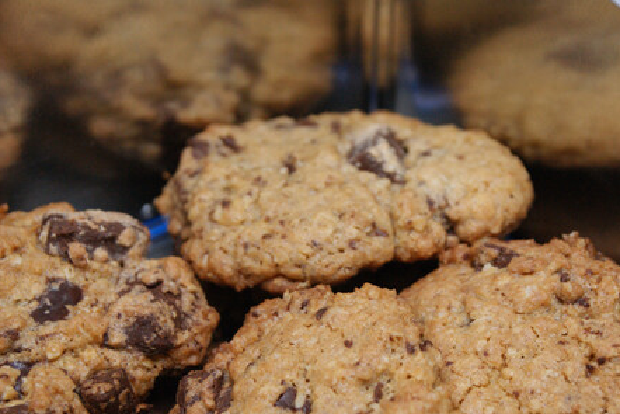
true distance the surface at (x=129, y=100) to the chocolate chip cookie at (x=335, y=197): 5.5 cm
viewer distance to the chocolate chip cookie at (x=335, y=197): 24.5 cm
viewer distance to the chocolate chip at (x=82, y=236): 24.3 cm
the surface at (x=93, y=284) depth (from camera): 23.9 cm
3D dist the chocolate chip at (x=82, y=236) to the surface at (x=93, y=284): 1.0 cm
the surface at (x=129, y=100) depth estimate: 26.9 cm
